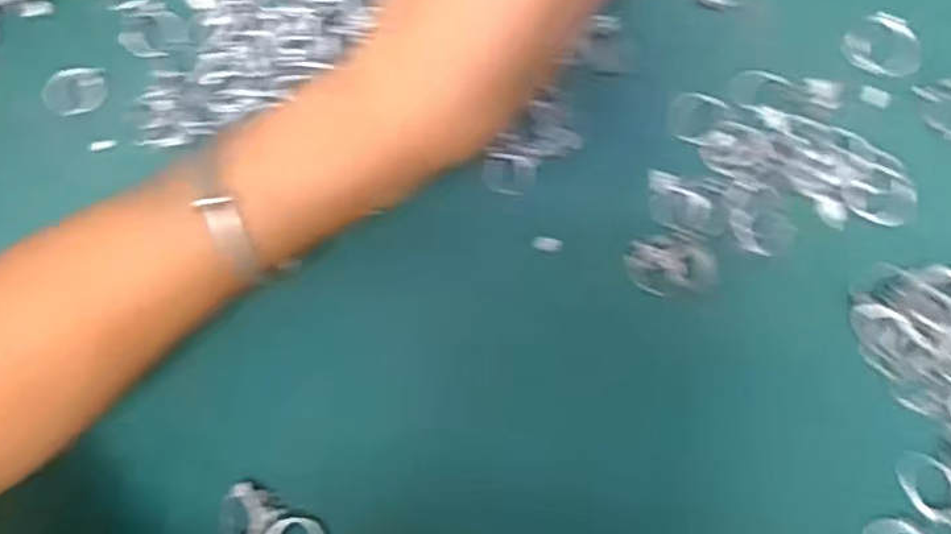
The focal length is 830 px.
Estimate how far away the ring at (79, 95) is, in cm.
36.4
